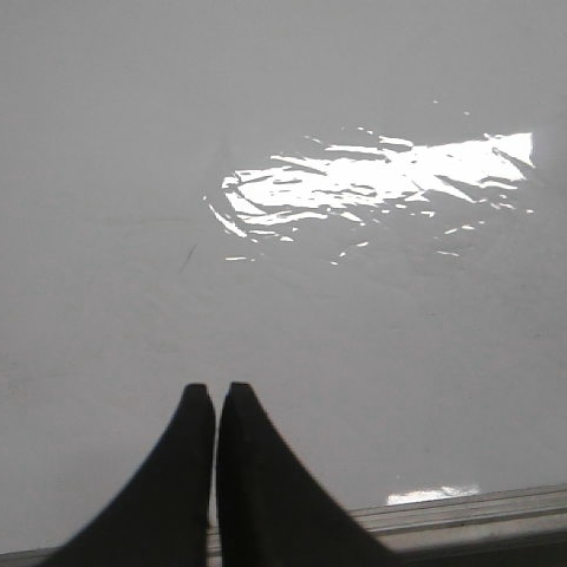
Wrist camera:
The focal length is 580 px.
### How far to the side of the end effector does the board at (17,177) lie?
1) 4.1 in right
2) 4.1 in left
2) 4.1 in left

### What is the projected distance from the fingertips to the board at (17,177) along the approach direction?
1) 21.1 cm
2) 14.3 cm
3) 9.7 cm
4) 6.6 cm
1) 21.1 cm

